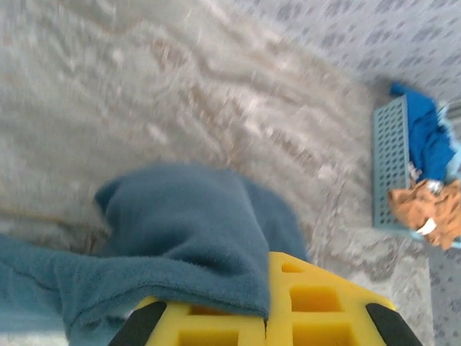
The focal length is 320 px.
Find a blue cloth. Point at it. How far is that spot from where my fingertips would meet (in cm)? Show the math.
Where the fingertips would meet: at (265, 271), depth ≈ 9.3 cm
Blue cloth: at (431, 152), depth ≈ 62.9 cm
Ahead = object depth - fingertip depth = 62.9 - 9.3 = 53.6 cm
Right of the fingertips ≈ 34.0 cm
Down from the fingertips ≈ -3.5 cm
Distance = √(ahead² + right² + down²) = √(53.6² + 34.0² + (-3.5)²) = 63.6 cm
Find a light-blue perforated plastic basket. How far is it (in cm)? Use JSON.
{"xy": [390, 117], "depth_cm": 66.8}
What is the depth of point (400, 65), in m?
0.687
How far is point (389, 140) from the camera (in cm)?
65.3
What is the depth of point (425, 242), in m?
0.740
